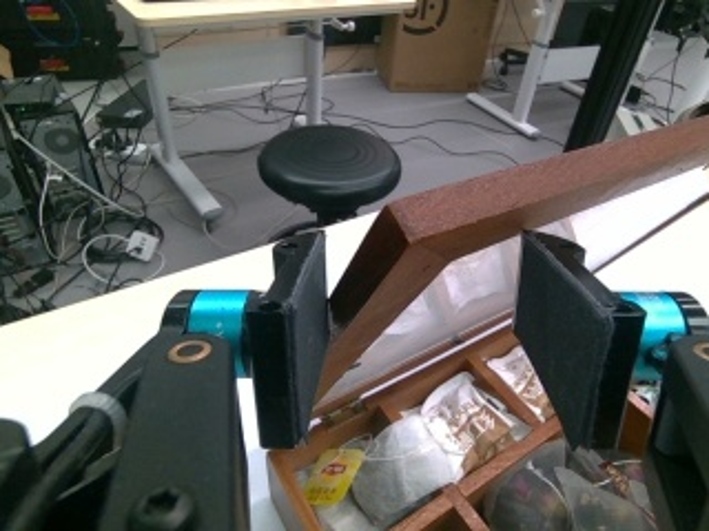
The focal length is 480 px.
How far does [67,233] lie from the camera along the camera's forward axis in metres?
1.481

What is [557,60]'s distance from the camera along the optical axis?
2.159 m

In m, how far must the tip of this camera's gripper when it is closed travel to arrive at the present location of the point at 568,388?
0.040

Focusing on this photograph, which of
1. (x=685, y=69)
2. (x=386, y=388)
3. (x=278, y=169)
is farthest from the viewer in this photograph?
(x=685, y=69)

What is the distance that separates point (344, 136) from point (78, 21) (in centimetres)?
184.4

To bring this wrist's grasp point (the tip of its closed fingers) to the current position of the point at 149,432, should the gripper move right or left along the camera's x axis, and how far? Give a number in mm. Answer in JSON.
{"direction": "left", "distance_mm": 40}

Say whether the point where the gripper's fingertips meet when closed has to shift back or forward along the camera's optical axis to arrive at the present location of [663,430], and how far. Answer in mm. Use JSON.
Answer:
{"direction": "back", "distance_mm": 40}

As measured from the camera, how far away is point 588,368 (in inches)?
2.98

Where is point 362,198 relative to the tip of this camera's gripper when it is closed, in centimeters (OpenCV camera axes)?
(0.2, -14.2, 88.7)

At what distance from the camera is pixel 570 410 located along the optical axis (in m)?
0.083

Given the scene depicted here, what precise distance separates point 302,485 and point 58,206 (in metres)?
1.477

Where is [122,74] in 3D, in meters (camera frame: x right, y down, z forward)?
(-1.154, -0.960, 2.462)

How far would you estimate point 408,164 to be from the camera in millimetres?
1990

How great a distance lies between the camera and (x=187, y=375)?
66 mm

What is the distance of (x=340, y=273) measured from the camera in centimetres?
42.5

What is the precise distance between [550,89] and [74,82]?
2.590 meters

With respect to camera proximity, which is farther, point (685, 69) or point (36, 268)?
point (685, 69)

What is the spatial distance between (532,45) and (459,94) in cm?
59.0

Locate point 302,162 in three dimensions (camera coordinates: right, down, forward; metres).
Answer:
(-0.108, -0.218, 1.024)

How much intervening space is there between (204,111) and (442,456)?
2284 millimetres

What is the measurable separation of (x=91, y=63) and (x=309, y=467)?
105.77 inches

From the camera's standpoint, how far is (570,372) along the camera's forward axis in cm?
8.2

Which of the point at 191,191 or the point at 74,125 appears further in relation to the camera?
the point at 191,191

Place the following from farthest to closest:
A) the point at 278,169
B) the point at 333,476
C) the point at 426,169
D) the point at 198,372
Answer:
the point at 426,169
the point at 278,169
the point at 333,476
the point at 198,372

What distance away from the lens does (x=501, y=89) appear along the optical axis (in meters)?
2.769

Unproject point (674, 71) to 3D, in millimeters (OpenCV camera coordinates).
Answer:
(2089, -1265, 2997)

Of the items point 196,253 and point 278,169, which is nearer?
point 278,169
